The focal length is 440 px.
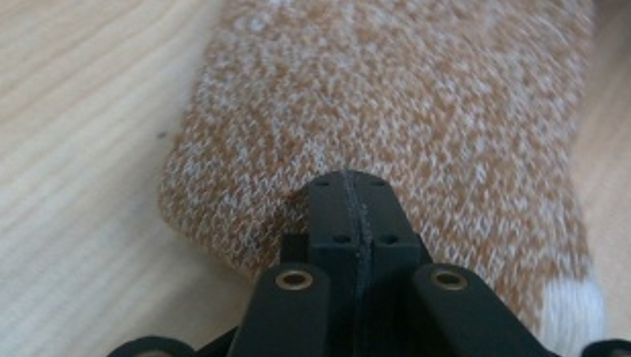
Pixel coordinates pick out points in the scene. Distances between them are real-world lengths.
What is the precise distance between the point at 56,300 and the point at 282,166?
7.4 centimetres

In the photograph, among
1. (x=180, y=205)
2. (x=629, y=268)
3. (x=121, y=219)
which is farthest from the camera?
(x=629, y=268)

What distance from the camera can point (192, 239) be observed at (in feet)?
0.346

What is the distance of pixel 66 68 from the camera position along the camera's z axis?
0.483 feet

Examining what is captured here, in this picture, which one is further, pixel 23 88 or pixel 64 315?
pixel 23 88

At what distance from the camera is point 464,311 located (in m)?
0.063

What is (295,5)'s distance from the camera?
0.153m

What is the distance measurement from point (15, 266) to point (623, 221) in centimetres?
19.9

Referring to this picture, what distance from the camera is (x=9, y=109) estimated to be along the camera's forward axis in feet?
0.453

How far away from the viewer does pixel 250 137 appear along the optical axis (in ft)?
0.368

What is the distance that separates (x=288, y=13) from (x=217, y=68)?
1.38 inches

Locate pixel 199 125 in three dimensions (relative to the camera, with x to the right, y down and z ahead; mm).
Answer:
(-31, -14, 117)

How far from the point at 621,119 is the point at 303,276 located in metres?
0.171

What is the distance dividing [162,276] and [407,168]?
7.5 cm

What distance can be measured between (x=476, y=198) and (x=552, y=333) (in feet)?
0.115

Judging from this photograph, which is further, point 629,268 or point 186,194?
point 629,268

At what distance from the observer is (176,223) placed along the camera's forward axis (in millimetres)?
107

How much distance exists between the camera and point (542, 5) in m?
0.172

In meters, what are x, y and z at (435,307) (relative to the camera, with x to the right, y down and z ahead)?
(0.017, 0.019, 0.064)

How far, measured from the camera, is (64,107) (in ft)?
0.464

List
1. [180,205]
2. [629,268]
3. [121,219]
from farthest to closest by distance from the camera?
[629,268]
[121,219]
[180,205]

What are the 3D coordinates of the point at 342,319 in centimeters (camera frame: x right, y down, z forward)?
(0.5, 2.5, 7.7)

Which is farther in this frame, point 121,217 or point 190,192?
point 121,217
